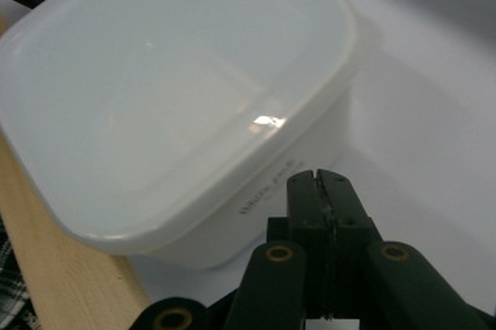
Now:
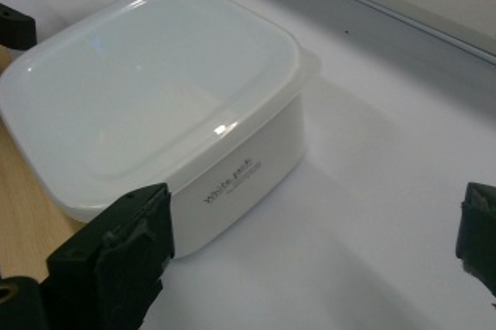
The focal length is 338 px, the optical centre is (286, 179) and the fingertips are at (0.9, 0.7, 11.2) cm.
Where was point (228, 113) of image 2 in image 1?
[273, 103]
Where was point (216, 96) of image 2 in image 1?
[255, 81]
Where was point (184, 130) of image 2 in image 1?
[218, 126]
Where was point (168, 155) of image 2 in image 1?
[203, 160]
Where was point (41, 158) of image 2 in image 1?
[42, 170]
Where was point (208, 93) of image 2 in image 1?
[244, 77]
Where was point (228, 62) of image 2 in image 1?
[267, 33]
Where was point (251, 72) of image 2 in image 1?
[298, 46]
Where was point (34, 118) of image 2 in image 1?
[30, 115]
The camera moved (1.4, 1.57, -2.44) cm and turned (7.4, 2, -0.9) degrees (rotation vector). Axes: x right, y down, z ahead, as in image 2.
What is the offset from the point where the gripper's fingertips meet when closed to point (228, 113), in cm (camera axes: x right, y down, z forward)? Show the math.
In image 1: (273, 103)
Lens distortion: small
Corrected for the turn = (273, 103) rotated by (-7.4, -2, 0.9) degrees = (262, 147)
Parallax in x = 262 - 228 = 34 px
Pixels from centre = 262 - 286 = -24 px
Depth = (focal length * move right - pixels from centre * move ahead) / parallax = (338 * 1.4 - (-24) * (-2.44)) / 34 = (473.2 - 58.56) / 34 = 414.64 / 34 = 12.2 cm
Right of the camera = (x - centre x) * depth / focal length = (228 - 286) * 12.2 / 338 = -2.1 cm
Down from the camera = (y - centre y) * depth / focal length = (113 - 179) * 12.2 / 338 = -2.4 cm
Offset = (right, down, depth) - fingertips = (-2.1, -2.4, 12.2) - (0.9, 0.7, 11.2) = (-3.0, -3.1, 1.0) cm
Between the fingers? no
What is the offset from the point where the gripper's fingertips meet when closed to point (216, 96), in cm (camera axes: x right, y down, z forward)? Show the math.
In image 1: (255, 81)
Lens distortion: small
Corrected for the turn = (255, 81) rotated by (-7.4, -2, 0.9) degrees = (245, 126)
Parallax in y = 126 - 96 = 30 px
Pixels from centre = 126 - 179 = -53 px
Depth = (focal length * move down - pixels from centre * move ahead) / parallax = (338 * 1.57 - (-53) * (-2.44)) / 30 = (530.66 - 129.32) / 30 = 401.34 / 30 = 13.4 cm
Right of the camera = (x - centre x) * depth / focal length = (216 - 286) * 13.4 / 338 = -2.8 cm
Down from the camera = (y - centre y) * depth / focal length = (96 - 179) * 13.4 / 338 = -3.3 cm
Offset = (right, down, depth) - fingertips = (-2.8, -3.3, 13.4) - (0.9, 0.7, 11.2) = (-3.7, -4.0, 2.2) cm
Between the fingers? no
